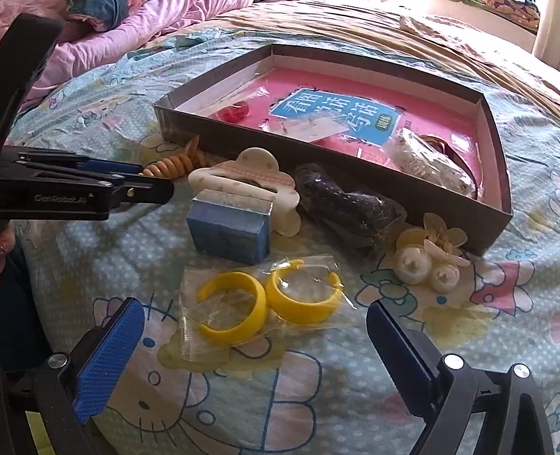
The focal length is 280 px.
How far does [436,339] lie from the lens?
0.405ft

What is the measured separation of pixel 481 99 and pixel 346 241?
11.02 inches

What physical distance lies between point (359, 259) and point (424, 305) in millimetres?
48

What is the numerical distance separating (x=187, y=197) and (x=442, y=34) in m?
0.860

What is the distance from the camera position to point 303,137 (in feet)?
0.718

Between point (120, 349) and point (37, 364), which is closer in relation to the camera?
point (120, 349)

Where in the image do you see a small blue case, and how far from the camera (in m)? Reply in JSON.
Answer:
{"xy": [228, 228], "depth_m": 0.140}

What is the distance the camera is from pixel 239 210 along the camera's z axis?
5.71 inches

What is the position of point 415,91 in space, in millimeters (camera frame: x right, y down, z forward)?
(176, -170, 296)

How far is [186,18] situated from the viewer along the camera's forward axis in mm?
765

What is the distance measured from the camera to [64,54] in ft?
1.260

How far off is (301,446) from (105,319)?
0.418ft

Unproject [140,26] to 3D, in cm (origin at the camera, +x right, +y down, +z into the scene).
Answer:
(-37.9, -56.9, 56.6)

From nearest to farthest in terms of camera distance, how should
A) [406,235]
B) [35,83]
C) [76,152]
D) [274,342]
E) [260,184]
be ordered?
1. [274,342]
2. [406,235]
3. [260,184]
4. [76,152]
5. [35,83]

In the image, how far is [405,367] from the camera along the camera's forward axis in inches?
3.07

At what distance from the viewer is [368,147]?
22.8 cm

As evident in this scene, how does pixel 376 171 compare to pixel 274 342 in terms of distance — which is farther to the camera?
pixel 376 171

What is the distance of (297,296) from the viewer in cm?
13.6
